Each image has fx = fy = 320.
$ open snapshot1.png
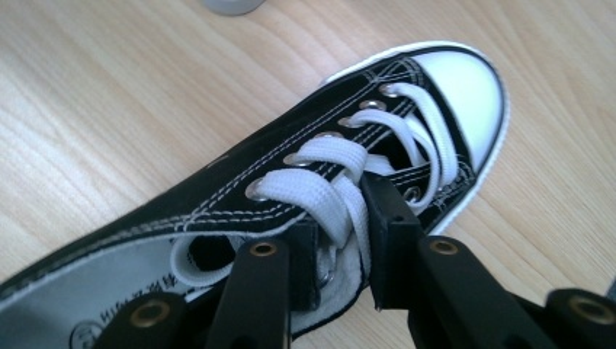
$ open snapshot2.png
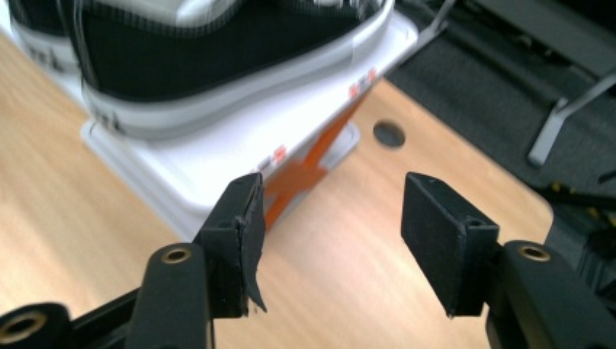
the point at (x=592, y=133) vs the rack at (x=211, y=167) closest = the rack at (x=211, y=167)
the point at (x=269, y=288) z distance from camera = 325 millimeters
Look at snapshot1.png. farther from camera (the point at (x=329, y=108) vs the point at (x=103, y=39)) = the point at (x=103, y=39)
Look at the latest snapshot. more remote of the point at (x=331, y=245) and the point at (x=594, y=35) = the point at (x=594, y=35)
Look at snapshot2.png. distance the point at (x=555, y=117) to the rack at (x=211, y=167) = 1882 millimeters
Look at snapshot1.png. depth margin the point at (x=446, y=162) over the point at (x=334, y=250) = 38 millimeters
